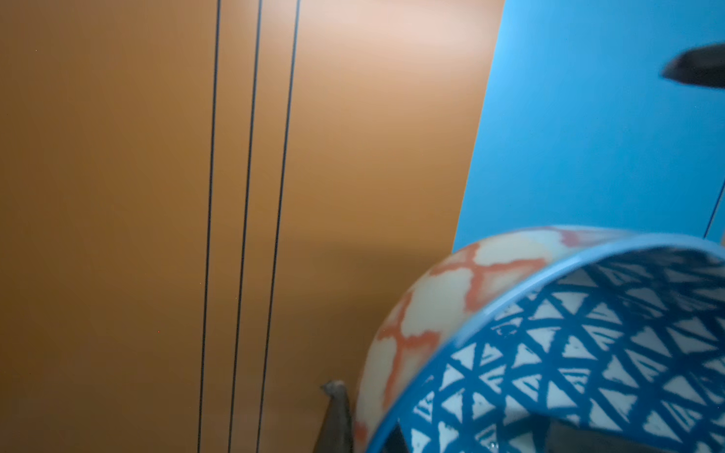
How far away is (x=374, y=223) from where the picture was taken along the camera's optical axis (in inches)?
14.70

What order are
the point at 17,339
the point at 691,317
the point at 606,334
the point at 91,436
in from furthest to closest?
1. the point at 91,436
2. the point at 17,339
3. the point at 606,334
4. the point at 691,317

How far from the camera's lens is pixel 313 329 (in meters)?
0.400

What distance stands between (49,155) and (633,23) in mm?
614

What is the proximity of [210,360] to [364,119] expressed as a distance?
1.047 feet

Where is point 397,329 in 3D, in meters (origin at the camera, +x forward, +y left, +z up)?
(0.080, -0.008, -0.023)

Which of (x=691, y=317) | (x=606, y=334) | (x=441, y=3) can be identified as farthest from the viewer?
(x=441, y=3)

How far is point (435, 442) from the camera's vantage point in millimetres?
126

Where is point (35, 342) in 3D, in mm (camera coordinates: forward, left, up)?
(372, 369, -122)

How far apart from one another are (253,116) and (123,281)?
224 millimetres

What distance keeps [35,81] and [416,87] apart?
36.8cm

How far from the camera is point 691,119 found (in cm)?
37.5

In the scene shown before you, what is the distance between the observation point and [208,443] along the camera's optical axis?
0.427 m

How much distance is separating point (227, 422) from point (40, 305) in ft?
0.804

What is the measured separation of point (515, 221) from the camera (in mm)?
387

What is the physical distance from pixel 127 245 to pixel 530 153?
0.452 m

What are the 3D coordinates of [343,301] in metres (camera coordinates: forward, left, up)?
(0.394, 0.024, -0.083)

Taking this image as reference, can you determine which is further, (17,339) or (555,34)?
(17,339)

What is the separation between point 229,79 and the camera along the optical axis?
0.322 m

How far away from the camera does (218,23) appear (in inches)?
12.14

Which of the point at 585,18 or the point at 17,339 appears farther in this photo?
the point at 17,339

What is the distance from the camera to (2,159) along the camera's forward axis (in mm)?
320

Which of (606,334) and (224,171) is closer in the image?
(606,334)
